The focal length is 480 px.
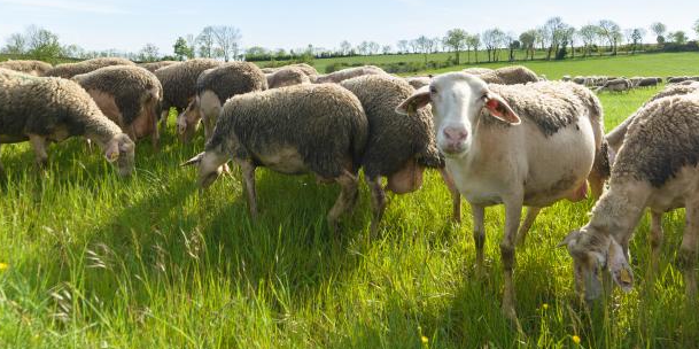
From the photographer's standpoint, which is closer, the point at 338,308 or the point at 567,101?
the point at 338,308

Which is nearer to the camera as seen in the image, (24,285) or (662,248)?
(24,285)

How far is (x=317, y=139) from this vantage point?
4.36 meters

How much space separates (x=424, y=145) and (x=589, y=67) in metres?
66.4

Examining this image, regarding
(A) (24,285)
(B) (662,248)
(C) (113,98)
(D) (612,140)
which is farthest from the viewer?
(C) (113,98)

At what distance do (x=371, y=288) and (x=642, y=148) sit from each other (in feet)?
6.66

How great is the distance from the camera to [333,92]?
4.53m

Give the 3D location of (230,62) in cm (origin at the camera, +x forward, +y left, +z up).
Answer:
(818, 204, 191)

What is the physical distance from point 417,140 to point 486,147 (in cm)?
125

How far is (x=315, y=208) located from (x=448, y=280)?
201 cm

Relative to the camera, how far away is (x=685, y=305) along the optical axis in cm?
270

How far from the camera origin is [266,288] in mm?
3386

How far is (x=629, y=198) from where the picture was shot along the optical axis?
9.98ft

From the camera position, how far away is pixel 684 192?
3027 millimetres

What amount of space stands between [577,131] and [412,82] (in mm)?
4101

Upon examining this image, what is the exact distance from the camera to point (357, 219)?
4862 mm

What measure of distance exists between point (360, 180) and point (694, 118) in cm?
388

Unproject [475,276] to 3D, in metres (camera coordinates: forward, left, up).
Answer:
(3.52, -0.93, -0.75)

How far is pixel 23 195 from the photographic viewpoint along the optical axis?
4.90m

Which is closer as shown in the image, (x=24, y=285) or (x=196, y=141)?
(x=24, y=285)

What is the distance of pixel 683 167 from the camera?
2979 mm

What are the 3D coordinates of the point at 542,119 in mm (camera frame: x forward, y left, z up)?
(3512, -1418, 401)

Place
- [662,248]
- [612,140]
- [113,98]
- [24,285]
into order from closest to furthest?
[24,285] → [662,248] → [612,140] → [113,98]
